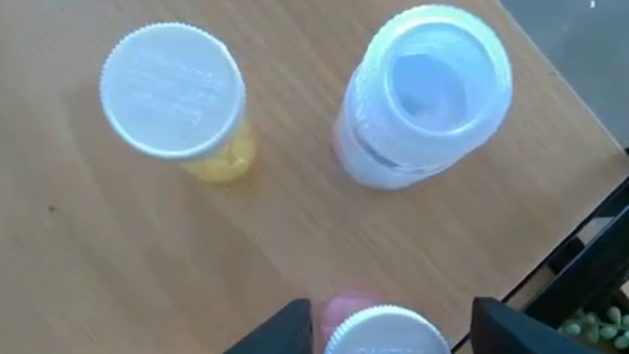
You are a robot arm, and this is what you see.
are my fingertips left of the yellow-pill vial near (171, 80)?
no
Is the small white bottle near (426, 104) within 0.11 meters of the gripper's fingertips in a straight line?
yes
